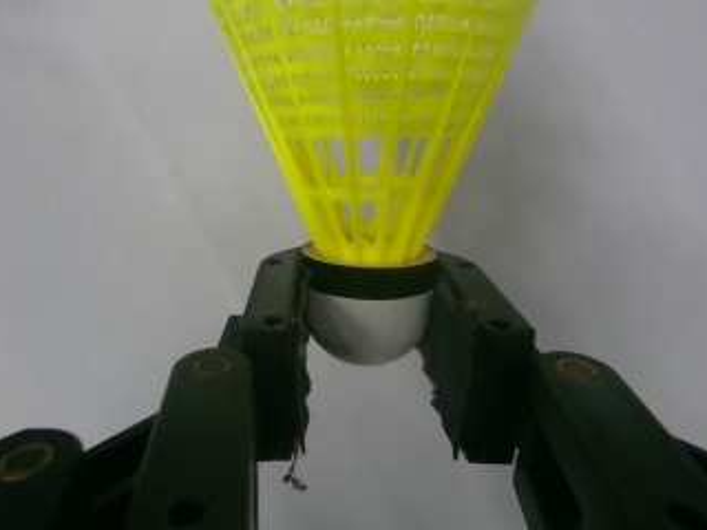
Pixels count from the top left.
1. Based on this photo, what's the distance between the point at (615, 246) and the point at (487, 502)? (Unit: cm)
approx. 10.8 centimetres
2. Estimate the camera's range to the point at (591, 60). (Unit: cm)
approx. 17.9 centimetres
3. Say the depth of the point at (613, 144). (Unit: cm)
approx. 18.0 centimetres
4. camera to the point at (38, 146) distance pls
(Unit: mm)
approx. 180 millimetres
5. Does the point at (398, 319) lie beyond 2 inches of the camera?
yep
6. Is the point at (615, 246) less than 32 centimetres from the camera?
yep
